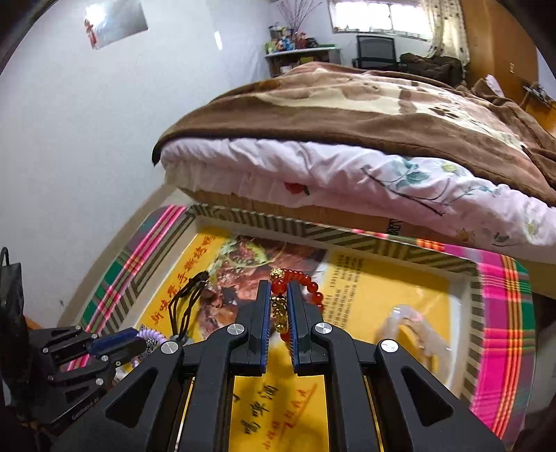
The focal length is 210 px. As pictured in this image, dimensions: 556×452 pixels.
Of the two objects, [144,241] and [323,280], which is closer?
[323,280]

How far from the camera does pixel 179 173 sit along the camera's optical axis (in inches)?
25.53

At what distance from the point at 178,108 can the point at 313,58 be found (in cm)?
157.6

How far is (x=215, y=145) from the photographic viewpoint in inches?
21.40

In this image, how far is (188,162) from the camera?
0.602 m

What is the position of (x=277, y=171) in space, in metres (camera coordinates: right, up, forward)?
(0.003, 0.145, 0.490)

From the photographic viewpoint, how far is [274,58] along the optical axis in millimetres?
1830

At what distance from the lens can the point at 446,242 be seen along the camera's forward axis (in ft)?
1.156

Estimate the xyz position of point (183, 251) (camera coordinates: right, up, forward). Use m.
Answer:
(-0.118, -0.024, 0.254)

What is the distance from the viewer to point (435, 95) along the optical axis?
2.338ft

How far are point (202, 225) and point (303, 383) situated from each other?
0.734ft

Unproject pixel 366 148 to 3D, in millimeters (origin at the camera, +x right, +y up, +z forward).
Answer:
(200, 186, 416)

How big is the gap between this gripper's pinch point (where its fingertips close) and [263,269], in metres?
0.083

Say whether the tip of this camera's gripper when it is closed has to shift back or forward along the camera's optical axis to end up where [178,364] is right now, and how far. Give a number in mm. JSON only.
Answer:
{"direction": "back", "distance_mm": 70}

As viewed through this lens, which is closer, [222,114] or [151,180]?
[222,114]

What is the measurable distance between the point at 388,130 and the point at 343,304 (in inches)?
19.83

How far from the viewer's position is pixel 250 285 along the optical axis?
0.201 m

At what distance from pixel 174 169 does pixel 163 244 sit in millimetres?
531

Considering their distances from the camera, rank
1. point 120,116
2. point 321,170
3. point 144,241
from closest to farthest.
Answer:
point 144,241
point 321,170
point 120,116

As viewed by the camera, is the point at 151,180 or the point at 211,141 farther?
the point at 151,180

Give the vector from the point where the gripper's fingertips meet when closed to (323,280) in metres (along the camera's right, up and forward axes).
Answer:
(0.043, -0.007, 0.062)

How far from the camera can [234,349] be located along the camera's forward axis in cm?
7.1

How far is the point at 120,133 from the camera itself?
90.8 cm

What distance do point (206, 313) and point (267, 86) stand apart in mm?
918

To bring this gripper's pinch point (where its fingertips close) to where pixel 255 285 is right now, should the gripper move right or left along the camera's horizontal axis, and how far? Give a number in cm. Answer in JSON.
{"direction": "left", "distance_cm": 2.1}

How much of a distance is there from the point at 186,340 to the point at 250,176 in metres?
0.453

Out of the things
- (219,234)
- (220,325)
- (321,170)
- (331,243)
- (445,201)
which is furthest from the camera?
(321,170)
